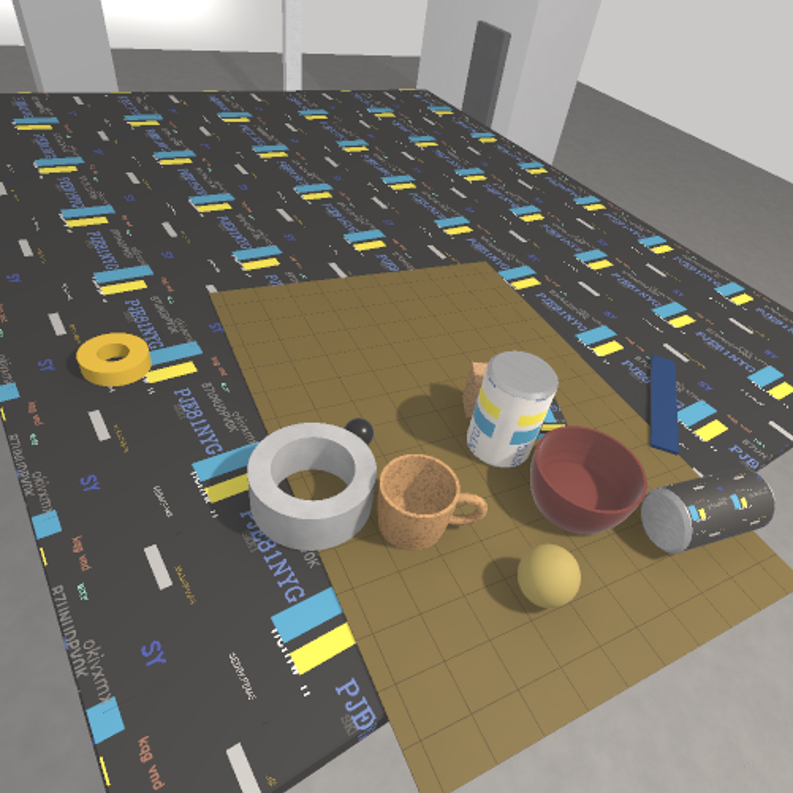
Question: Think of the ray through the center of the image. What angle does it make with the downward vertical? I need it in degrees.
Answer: 48°

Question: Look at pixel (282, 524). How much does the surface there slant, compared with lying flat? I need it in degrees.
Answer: 90°

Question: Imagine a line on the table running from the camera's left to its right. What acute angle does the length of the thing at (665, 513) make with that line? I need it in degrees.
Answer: 19°

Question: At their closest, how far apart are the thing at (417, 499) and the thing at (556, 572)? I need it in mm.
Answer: 51 millimetres

